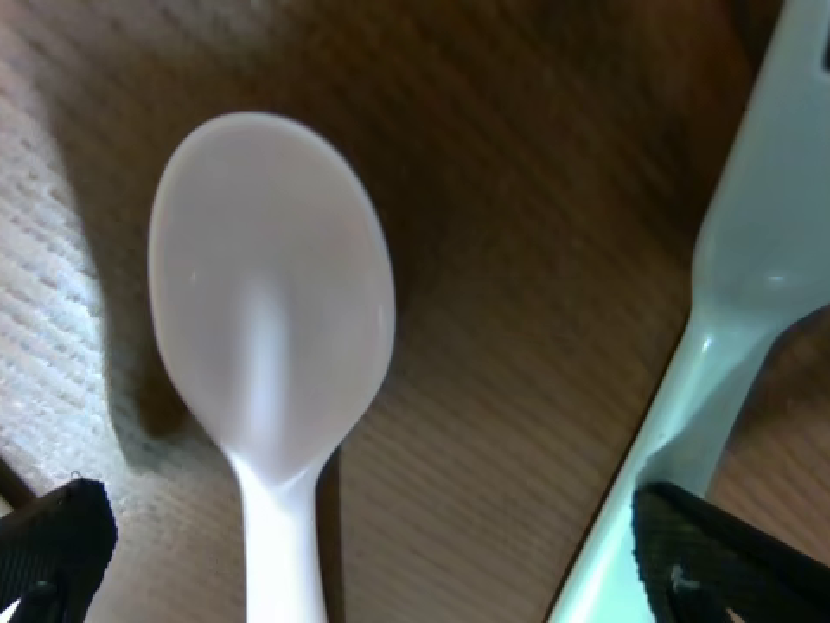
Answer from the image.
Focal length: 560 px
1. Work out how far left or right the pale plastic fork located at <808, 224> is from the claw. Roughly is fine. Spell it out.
Right: six centimetres.
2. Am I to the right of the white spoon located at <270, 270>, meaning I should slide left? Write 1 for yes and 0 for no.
1
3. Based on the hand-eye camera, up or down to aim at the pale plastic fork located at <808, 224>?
Up.
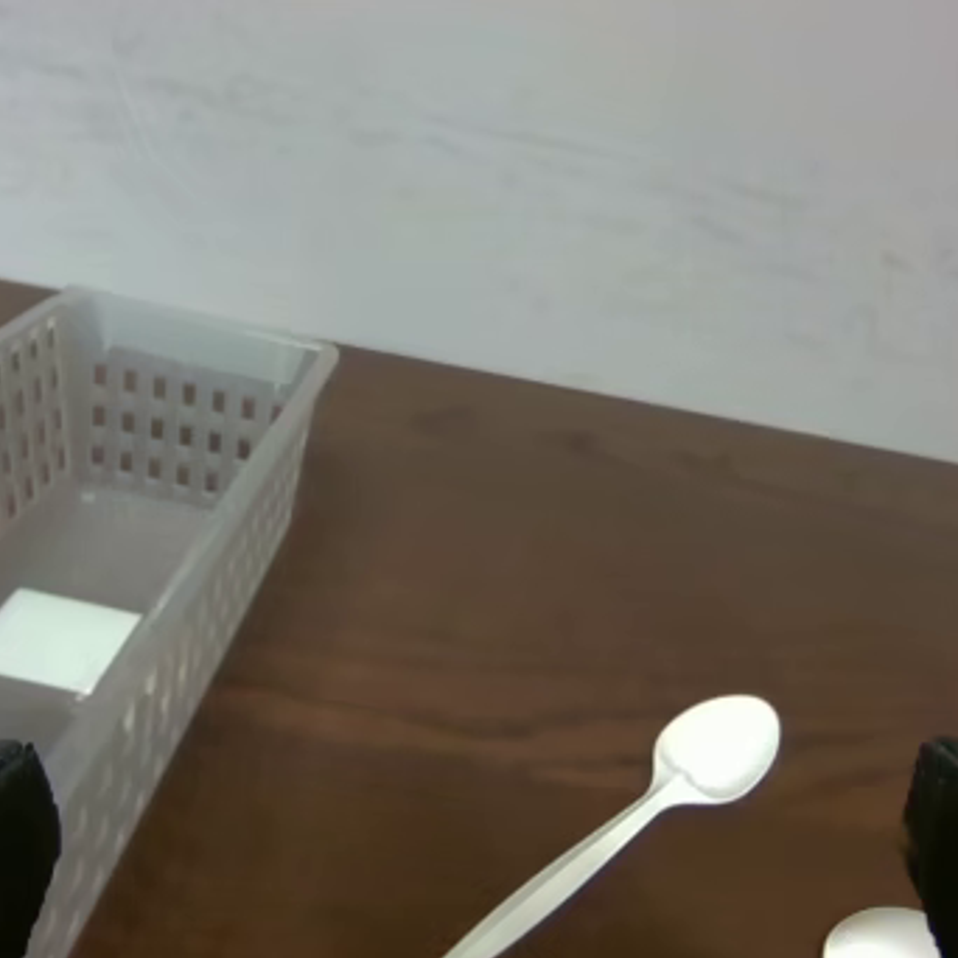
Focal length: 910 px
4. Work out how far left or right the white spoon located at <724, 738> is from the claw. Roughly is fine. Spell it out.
Right: ten centimetres.
